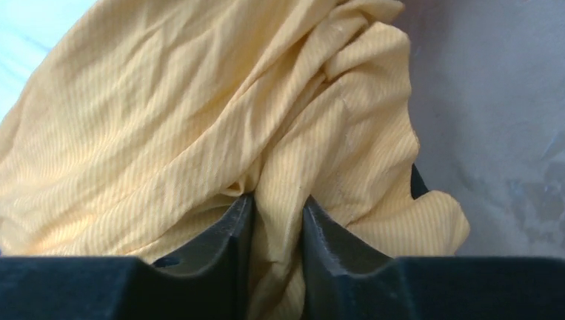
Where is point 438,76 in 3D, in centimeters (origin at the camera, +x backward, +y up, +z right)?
(-25.4, 6.6, 12.3)

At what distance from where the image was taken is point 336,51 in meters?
0.132

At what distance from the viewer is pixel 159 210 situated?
0.114 metres

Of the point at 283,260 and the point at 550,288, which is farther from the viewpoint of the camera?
the point at 283,260

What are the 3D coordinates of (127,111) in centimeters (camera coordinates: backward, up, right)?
(-13.2, 2.0, -6.4)

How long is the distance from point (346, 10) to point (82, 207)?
0.137m

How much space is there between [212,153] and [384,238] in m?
0.075

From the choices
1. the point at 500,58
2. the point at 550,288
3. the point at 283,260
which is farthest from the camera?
the point at 500,58

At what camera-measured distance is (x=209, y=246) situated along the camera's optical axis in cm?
8.4

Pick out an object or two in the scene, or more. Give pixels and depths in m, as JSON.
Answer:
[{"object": "pillowcase", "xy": [181, 115], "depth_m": 0.128}]

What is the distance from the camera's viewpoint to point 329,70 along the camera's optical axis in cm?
13.1

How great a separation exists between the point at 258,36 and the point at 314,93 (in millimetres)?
33

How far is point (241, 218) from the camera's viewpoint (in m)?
0.107

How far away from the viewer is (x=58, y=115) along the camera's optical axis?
13.9 centimetres

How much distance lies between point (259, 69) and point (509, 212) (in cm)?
22.5

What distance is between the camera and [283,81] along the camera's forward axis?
127 mm

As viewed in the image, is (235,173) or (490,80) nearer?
(235,173)

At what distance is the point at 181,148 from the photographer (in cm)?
12.7
